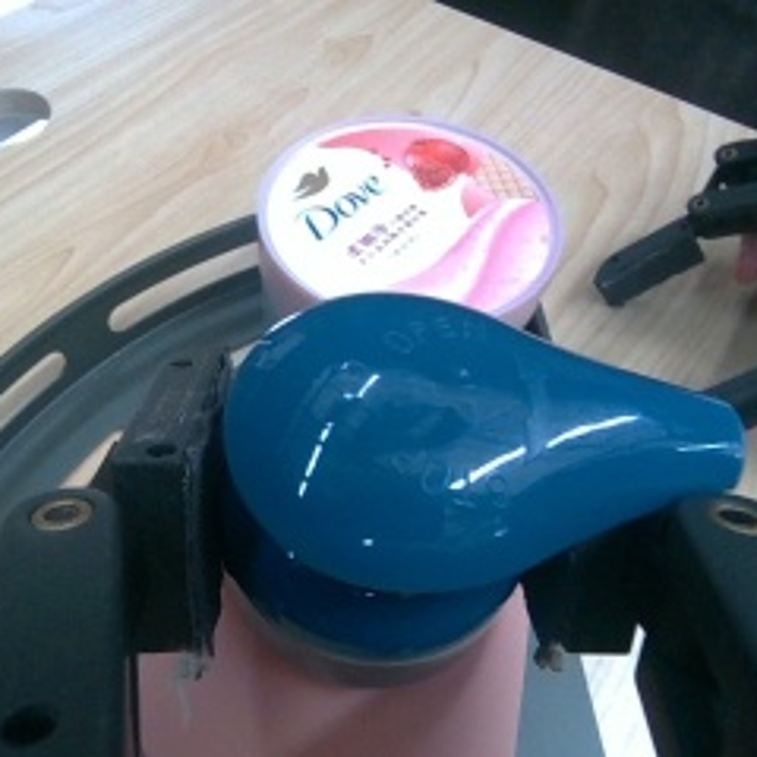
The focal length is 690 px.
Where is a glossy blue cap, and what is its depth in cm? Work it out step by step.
Position in the image: (443, 449)
Edges: (235, 388), (630, 520)
Apparent size = sqrt((630 - 235)^2 + (520 - 388)^2) = 416 px
Physical size: about 4.7 cm
Distance from the camera = focal length * physical size / apparent size = 690 * 4.7 / 416 = 7.8 cm
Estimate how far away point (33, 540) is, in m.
0.07
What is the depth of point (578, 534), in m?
0.07
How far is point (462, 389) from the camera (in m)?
0.08
